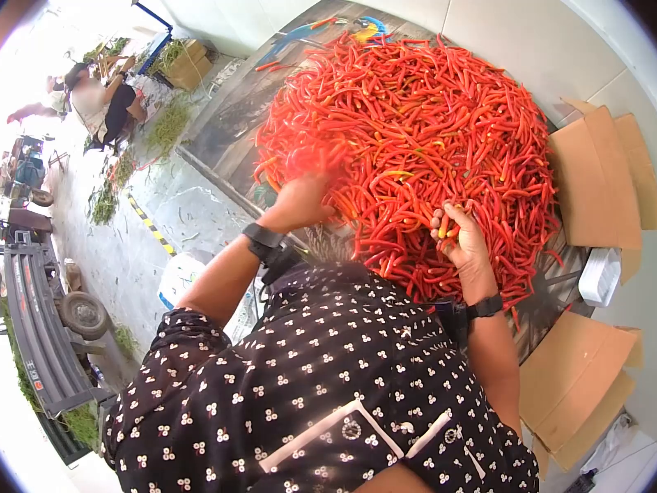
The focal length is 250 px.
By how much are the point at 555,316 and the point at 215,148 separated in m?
0.94

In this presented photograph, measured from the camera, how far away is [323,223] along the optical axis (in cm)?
50.1

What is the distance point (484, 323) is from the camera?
11.80 inches

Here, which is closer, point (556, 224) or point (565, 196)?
point (565, 196)

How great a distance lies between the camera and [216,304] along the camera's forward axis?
30.7 centimetres

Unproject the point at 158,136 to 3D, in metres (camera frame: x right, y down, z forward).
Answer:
(-1.231, -0.820, 1.406)

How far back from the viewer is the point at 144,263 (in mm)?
1365

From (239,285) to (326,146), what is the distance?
295mm

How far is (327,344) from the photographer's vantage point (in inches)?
7.33

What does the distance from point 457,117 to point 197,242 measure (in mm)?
1342

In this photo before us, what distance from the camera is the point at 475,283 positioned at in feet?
1.08

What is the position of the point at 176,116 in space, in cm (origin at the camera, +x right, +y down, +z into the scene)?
(-107.1, -93.6, 137.2)

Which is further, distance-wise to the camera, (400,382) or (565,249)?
(565,249)

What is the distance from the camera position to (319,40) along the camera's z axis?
50.4cm

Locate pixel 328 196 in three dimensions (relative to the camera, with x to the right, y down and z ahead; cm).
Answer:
(0.0, -9.2, 45.9)

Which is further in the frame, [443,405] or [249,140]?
[249,140]

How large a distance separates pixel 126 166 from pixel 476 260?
2.20 meters

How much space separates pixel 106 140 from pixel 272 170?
2.36 meters

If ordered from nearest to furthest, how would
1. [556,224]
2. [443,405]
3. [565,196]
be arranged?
[443,405] → [565,196] → [556,224]

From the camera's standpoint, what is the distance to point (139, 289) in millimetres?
1325

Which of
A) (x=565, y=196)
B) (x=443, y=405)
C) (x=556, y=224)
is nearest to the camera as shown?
(x=443, y=405)

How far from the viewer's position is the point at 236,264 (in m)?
0.32

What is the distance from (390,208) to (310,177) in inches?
6.04
